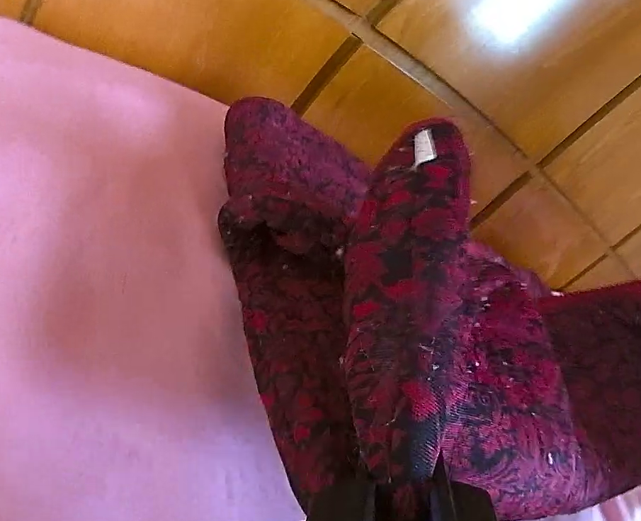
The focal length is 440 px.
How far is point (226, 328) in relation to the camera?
233mm

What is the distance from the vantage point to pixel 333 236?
24.9cm

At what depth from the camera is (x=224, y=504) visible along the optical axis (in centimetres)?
16.0

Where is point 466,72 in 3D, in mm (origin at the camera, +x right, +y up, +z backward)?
(183, 264, -538)

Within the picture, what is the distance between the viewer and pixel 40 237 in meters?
0.196

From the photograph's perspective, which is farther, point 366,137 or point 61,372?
point 366,137

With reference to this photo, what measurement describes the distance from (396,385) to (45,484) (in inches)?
5.24

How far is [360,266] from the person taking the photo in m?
0.134

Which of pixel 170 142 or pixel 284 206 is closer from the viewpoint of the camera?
pixel 284 206

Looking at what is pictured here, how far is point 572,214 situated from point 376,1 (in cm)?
57.4

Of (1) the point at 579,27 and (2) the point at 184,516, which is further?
(1) the point at 579,27

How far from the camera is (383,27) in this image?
1.583 feet

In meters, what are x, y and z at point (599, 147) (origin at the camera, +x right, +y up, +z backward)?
(0.476, 0.227, -0.649)

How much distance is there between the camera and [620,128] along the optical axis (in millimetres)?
621

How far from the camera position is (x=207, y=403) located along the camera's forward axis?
192 millimetres

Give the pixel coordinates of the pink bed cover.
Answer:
[13,298]

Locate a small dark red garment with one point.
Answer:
(474, 326)

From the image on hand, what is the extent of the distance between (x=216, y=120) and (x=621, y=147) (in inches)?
27.01

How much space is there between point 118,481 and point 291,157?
0.234 m
